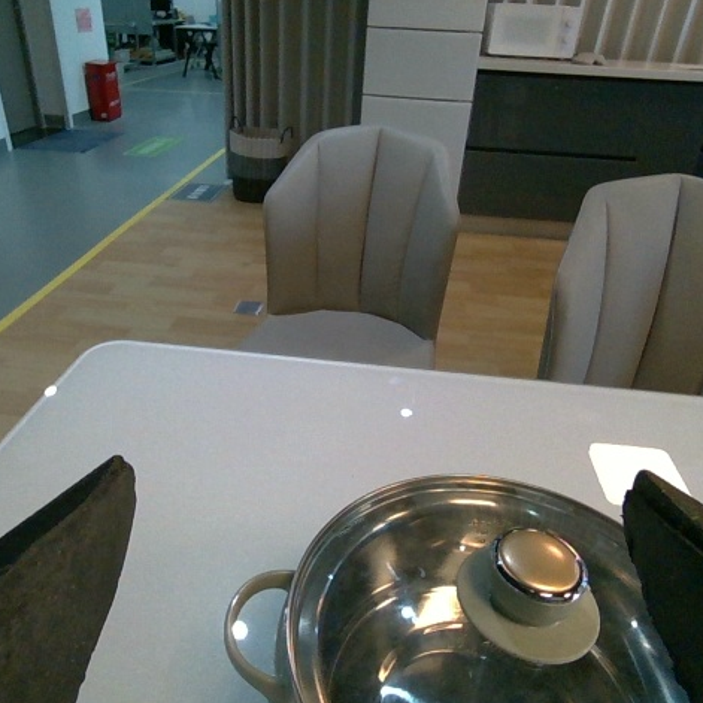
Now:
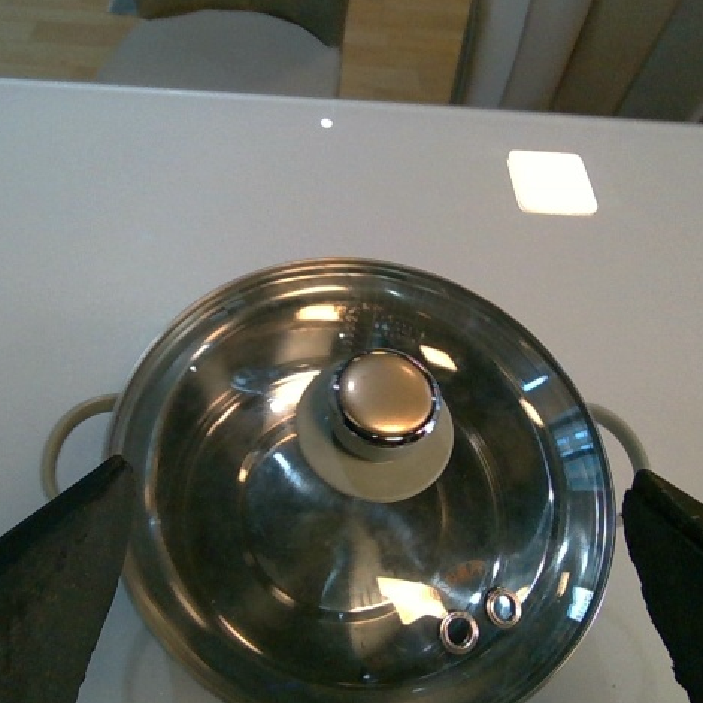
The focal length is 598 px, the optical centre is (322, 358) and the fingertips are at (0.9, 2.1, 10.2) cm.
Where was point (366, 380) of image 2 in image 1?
[522, 547]
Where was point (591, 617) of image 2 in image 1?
out of view
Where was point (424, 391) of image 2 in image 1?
[572, 561]
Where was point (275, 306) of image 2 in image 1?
[425, 513]
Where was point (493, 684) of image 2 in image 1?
out of view
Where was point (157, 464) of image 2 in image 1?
[322, 645]
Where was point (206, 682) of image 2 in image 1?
out of view
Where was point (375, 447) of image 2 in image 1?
[534, 601]
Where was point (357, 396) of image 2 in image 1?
[515, 558]
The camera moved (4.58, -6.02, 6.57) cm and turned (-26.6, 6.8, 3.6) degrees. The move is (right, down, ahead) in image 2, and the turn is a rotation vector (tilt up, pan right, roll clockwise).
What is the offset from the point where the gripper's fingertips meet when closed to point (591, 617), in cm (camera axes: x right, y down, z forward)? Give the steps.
Match in image 1: out of view, so can't triangulate
Estimated depth ≈ 27.6 cm
Right of the camera ≈ 12.6 cm
Down from the camera ≈ 12.1 cm
From the fingertips = (right, down, depth) - fingertips = (12.6, 12.1, 27.6) - (0.9, 2.1, 10.2) = (11.7, 10.0, 17.4) cm
Between the fingers? no
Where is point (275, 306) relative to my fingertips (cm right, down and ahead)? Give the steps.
Match in image 1: (425, 513)
Lens distortion: small
With the camera's turn undone = (425, 513) rotated by (26.6, -6.8, -3.6) degrees = (352, 225)
Disparity in y = 225 - 306 = -81 px
Pixels from centre = 225 - 358 = -133 px
Depth = (focal length × move down - pixels from centre × move ahead) / disparity = (598 × (-6.02) - (-133) × 6.57) / (-81) = (-3599.96 - (-873.81)) / (-81) = -2726.15 / (-81) = 33.7 cm
Right of the camera = (x - centre x) × depth / focal length = (275 - 322) × 33.7 / 598 = -2.6 cm
Down from the camera = (y - centre y) × depth / focal length = (306 - 358) × 33.7 / 598 = -2.9 cm
From the fingertips = (right, down, depth) - fingertips = (-2.6, -2.9, 33.7) - (0.9, 2.1, 10.2) = (-3.5, -5.0, 23.5) cm
Between the fingers? no
